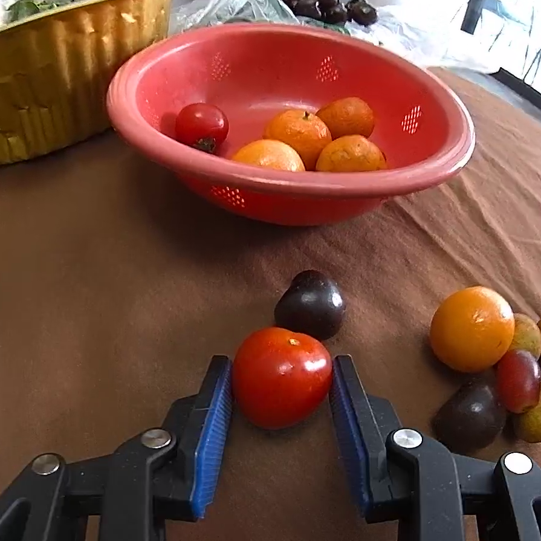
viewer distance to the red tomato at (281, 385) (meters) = 0.104
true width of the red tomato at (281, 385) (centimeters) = 3.0
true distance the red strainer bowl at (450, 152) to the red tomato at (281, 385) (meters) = 0.123
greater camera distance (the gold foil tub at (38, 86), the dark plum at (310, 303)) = gold foil tub
